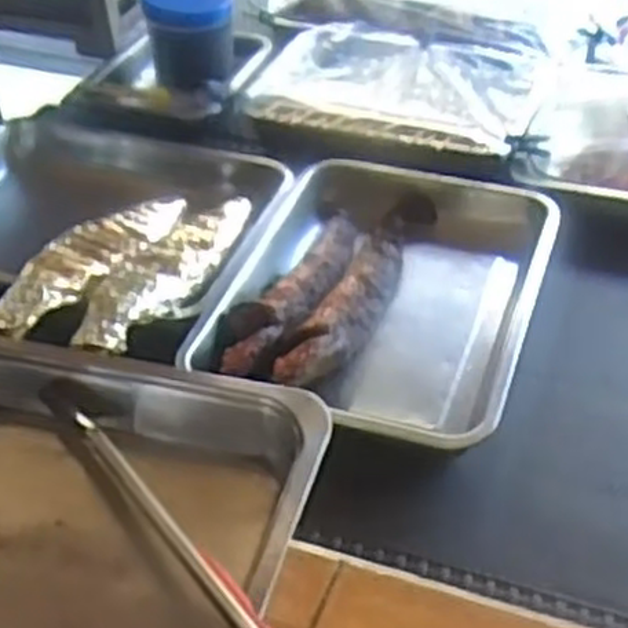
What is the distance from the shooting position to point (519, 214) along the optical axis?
3.502 feet

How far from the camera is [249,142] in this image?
1215 mm

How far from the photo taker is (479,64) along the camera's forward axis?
123.7 cm

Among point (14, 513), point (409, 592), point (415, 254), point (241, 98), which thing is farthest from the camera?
point (241, 98)

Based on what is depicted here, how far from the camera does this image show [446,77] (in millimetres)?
1214

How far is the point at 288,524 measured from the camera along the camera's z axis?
62.4 centimetres

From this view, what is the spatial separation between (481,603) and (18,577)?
11.96 inches

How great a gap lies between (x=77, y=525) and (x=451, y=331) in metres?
0.41

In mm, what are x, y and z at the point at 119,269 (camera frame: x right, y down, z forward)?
(-184, -42, 949)

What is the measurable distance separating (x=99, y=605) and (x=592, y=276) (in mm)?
605

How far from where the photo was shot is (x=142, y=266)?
3.113 feet

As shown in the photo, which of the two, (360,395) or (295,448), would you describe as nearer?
(295,448)

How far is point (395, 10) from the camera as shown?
54.42 inches

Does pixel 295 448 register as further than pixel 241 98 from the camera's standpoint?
No

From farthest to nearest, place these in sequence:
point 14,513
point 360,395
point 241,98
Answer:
point 241,98 > point 360,395 > point 14,513

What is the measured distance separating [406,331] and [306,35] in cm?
55.0

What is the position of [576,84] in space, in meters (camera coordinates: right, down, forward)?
(0.335, -0.293, 1.250)

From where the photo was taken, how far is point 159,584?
26.00 inches

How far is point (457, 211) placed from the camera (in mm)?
1094

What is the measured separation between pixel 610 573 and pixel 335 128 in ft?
1.99

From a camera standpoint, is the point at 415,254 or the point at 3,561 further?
the point at 415,254

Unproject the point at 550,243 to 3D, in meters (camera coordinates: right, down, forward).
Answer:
(0.240, -0.072, 0.997)

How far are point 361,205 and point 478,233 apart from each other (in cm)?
13.2
